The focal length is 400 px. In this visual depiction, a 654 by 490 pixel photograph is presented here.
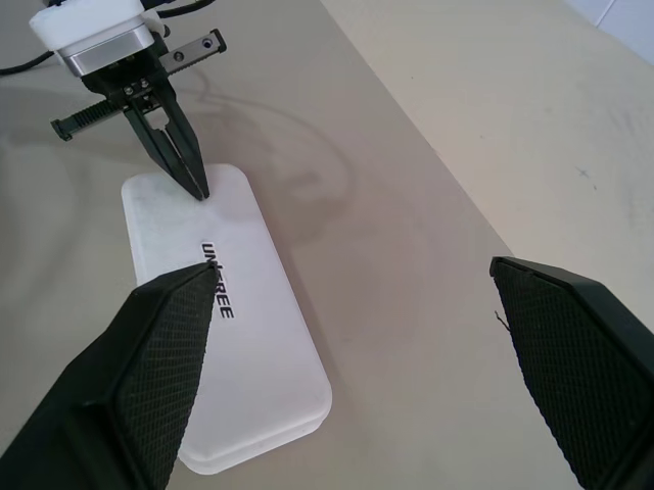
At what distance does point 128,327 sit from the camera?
6.5 cm

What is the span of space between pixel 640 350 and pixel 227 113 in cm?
35.8

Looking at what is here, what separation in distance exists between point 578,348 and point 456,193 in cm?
31.4

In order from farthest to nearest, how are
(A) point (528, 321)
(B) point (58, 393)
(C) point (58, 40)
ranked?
(C) point (58, 40)
(A) point (528, 321)
(B) point (58, 393)

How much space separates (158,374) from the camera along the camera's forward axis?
0.217ft

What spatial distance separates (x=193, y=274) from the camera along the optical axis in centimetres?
8.9

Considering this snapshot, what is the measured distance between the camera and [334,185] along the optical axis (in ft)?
1.108

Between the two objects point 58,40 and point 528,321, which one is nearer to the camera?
point 528,321

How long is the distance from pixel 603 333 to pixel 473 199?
32.3 cm

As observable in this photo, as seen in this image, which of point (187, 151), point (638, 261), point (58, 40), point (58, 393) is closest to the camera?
point (58, 393)

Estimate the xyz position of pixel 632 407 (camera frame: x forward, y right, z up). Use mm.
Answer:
(58, 46, -24)

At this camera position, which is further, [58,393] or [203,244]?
[203,244]

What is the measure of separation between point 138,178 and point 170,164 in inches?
1.63

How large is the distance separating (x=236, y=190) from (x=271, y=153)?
7.0 cm

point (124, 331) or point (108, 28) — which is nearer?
point (124, 331)

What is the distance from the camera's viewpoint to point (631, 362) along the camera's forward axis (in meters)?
0.058

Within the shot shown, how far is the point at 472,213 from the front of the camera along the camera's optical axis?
1.166 ft

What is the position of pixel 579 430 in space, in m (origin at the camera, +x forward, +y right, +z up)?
(0.068, 0.044, -0.032)

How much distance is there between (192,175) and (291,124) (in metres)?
0.139

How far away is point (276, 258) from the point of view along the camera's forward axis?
268 millimetres

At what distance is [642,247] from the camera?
1.230ft

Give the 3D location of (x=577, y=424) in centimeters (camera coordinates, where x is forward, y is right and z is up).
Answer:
(6.8, 4.4, -3.2)

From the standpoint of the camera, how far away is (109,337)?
2.50 inches
